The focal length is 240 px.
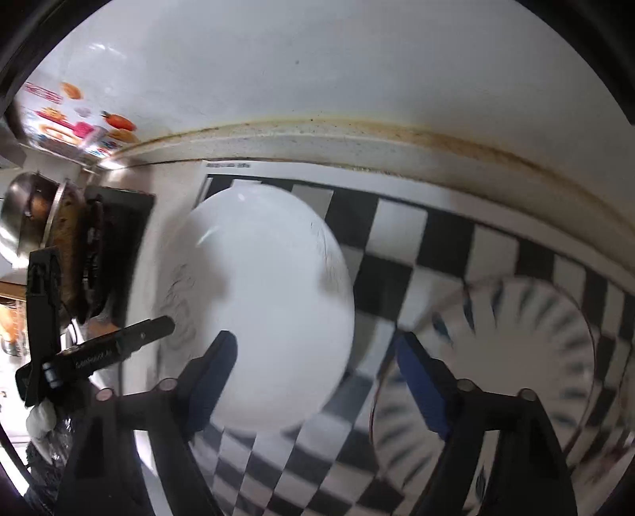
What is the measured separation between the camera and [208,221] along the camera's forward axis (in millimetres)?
219

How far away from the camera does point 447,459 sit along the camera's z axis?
40 mm

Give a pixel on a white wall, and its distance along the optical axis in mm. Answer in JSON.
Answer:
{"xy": [318, 72], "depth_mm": 108}

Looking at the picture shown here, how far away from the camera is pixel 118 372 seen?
0.306m

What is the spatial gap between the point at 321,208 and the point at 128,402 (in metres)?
0.184

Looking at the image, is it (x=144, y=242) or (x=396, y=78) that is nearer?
(x=396, y=78)

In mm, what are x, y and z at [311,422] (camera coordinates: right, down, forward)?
(-5, 130, 177)

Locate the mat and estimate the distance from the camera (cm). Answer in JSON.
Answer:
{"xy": [429, 238], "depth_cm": 16.4}

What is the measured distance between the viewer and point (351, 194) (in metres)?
0.190

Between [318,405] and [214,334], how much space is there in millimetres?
130

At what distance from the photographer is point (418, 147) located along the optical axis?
0.452 feet

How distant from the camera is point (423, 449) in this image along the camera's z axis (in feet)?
0.455

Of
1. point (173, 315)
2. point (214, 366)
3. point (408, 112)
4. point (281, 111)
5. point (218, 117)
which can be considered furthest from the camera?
point (173, 315)

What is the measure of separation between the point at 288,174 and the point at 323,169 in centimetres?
3.5

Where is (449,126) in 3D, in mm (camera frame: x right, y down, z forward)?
(82, -88, 116)

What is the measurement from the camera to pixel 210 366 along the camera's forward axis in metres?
0.082

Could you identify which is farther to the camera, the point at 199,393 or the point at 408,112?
the point at 408,112

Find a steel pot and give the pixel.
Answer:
(28, 214)

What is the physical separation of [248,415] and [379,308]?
0.141 meters

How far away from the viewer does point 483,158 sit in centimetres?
11.6
